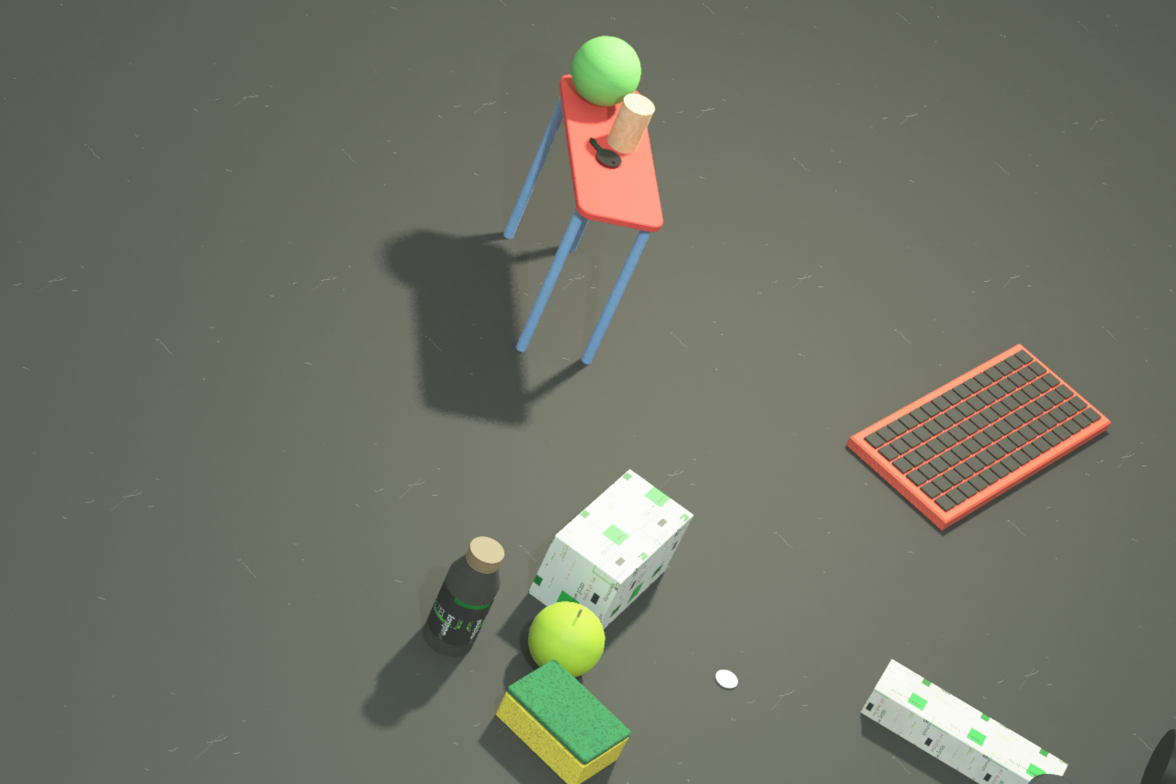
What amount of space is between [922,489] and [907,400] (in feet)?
0.488

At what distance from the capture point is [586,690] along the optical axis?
8.225 ft

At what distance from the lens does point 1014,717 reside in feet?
8.913

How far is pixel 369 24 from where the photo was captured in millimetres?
3168

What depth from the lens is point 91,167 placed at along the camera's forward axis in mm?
2845

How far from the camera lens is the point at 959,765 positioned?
263.6cm

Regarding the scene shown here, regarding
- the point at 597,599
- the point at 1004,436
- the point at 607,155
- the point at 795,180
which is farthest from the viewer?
the point at 795,180

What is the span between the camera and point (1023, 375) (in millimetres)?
3074

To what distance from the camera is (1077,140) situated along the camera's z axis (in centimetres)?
347.2

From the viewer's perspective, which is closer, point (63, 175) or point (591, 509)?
point (591, 509)

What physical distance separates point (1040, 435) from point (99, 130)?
990 millimetres

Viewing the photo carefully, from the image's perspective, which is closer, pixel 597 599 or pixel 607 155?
pixel 597 599

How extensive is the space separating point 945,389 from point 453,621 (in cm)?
72.6

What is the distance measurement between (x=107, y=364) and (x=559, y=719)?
1.757ft

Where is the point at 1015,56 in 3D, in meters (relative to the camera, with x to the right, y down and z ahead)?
(0.514, -0.404, 3.564)

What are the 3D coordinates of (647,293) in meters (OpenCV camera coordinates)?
(0.060, -0.100, 2.991)

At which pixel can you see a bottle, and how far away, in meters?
(465, 599), 2.489 meters

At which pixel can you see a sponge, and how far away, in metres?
(563, 722), 2.471 metres

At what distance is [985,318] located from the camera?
3.154 metres
